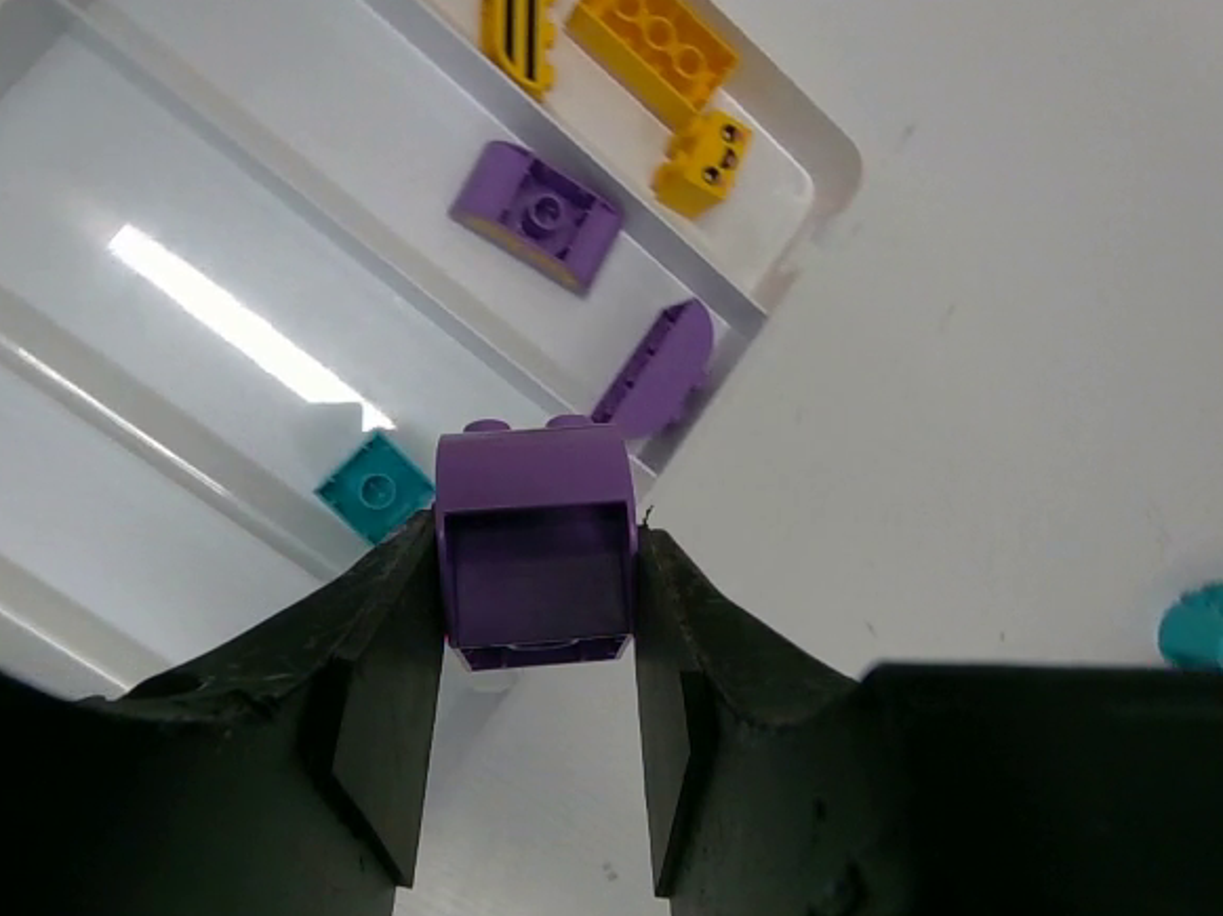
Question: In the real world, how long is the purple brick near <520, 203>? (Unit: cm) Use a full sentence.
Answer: The object referred to as the purple brick near <520, 203> is roughly 5.9 centimetres long.

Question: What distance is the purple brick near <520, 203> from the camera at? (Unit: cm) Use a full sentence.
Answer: Seen from the camera, the purple brick near <520, 203> lies at a depth of 31.4 centimetres.

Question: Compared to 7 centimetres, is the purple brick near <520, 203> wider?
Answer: No.

